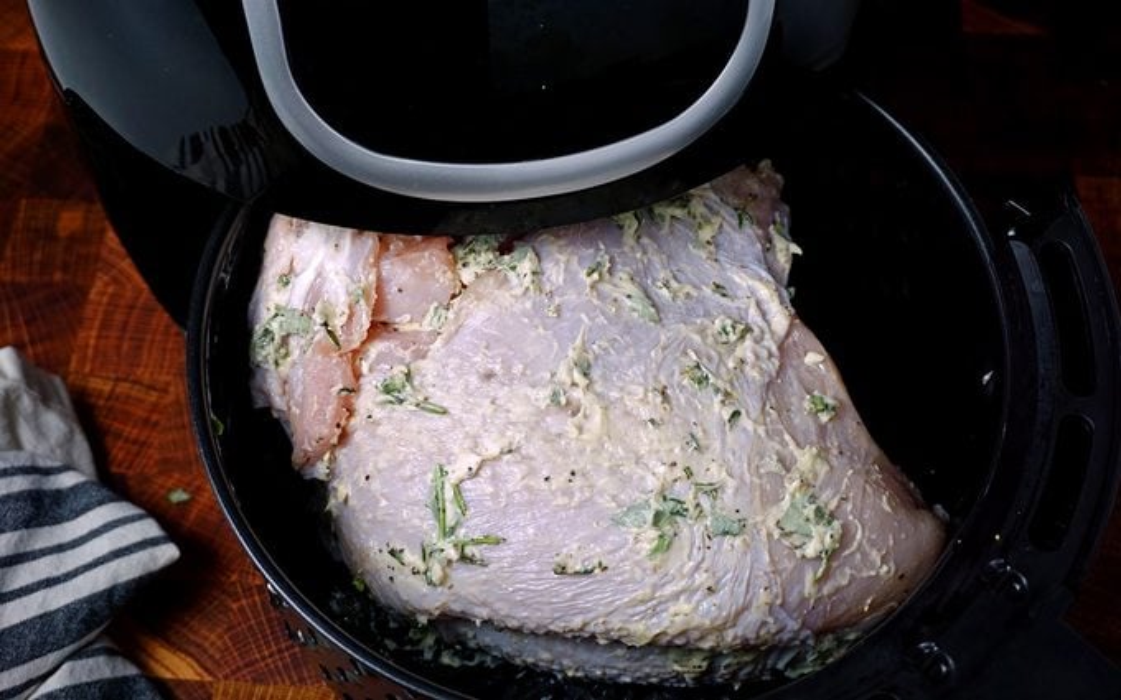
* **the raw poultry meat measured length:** 19.0cm
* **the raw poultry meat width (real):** 13.2cm
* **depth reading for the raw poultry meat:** 52.4cm
